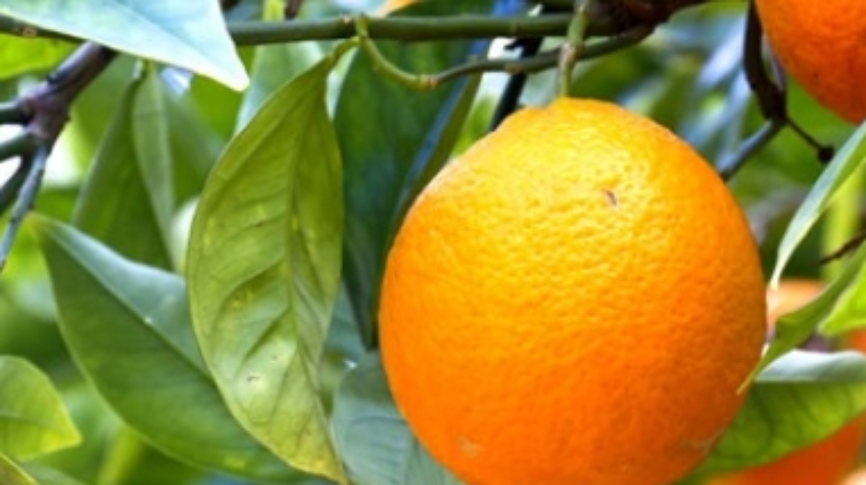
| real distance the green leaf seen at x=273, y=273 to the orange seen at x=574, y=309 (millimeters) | 69 |
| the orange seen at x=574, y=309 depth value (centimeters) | 65.4 |
